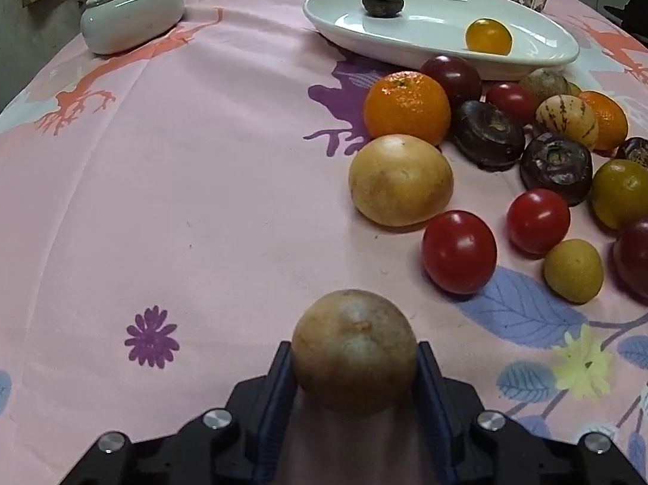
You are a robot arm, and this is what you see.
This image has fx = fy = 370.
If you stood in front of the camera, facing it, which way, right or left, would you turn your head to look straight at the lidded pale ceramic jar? Right.
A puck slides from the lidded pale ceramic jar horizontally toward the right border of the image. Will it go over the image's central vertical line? Yes.
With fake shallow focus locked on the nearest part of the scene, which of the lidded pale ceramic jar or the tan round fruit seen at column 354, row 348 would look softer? The lidded pale ceramic jar.
